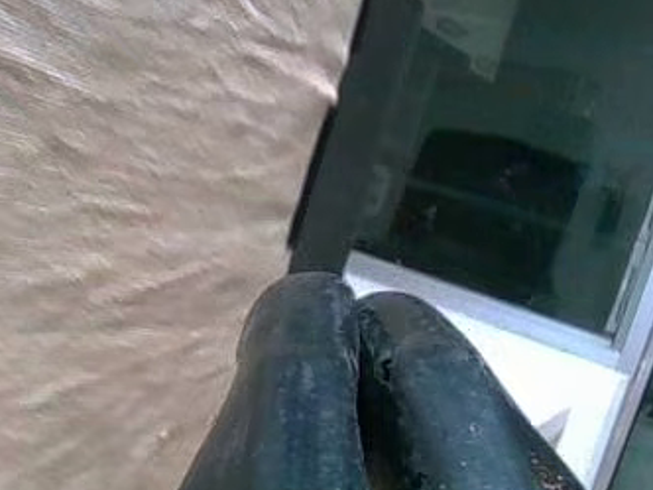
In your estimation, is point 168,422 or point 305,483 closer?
point 305,483

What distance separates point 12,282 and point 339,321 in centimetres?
19.0

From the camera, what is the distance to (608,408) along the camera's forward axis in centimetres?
103.4

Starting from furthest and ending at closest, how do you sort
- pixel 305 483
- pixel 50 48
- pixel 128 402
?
pixel 128 402 > pixel 50 48 > pixel 305 483

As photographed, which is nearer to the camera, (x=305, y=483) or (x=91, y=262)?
(x=305, y=483)

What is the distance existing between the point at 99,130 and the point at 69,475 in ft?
0.424

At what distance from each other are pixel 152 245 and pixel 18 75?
89 mm

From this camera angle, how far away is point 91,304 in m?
0.275

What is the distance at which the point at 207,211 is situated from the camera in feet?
1.050

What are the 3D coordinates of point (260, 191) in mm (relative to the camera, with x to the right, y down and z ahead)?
(-30, -23, 352)

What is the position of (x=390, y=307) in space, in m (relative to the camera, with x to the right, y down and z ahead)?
(0.007, 0.007, 0.086)

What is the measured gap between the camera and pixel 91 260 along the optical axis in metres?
0.269

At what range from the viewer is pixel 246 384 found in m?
0.069

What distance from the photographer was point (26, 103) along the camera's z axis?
0.229 m

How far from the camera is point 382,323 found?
0.271 feet

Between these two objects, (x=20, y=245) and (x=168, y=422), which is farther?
(x=168, y=422)

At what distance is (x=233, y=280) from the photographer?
0.351 metres

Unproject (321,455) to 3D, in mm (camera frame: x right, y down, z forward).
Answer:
(0, 16, 60)

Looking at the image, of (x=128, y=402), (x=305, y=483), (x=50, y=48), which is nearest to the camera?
(x=305, y=483)

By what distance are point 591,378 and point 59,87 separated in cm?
94.3

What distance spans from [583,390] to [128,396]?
85.8 centimetres

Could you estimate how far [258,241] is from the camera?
363 millimetres

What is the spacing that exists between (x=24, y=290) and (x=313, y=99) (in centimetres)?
17.3
